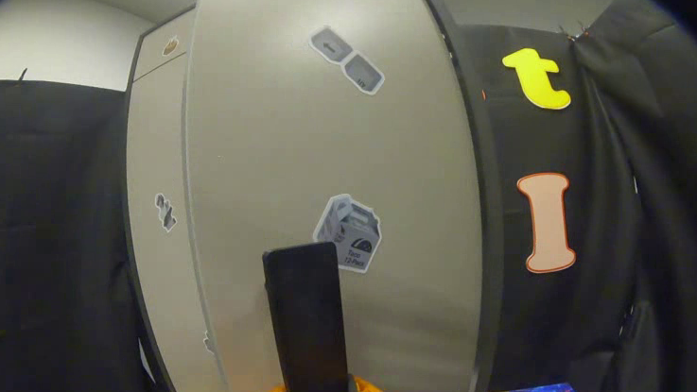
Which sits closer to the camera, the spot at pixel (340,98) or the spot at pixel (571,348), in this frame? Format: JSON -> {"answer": "spot at pixel (340,98)"}
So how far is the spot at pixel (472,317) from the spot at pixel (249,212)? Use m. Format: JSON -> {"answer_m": 0.144}
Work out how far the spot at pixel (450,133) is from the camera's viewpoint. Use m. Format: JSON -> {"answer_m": 0.173}
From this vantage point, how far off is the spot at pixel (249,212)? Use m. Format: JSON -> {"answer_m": 0.162}
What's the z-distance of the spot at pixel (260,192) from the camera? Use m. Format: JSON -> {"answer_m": 0.165}
